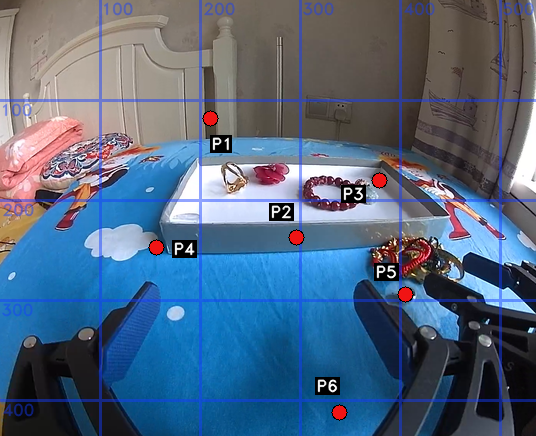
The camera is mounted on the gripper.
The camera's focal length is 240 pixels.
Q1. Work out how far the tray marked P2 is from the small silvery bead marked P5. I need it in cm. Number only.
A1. 10.0

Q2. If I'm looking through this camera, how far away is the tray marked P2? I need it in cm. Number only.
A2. 19.2

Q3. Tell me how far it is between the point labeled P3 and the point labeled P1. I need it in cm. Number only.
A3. 70.8

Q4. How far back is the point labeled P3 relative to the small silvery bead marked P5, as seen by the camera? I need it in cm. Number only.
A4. 19.4

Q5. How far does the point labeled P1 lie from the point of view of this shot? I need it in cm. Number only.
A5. 83.3

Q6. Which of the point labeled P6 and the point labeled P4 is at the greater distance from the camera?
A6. point labeled P4

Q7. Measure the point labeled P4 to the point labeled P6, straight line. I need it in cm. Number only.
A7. 19.4

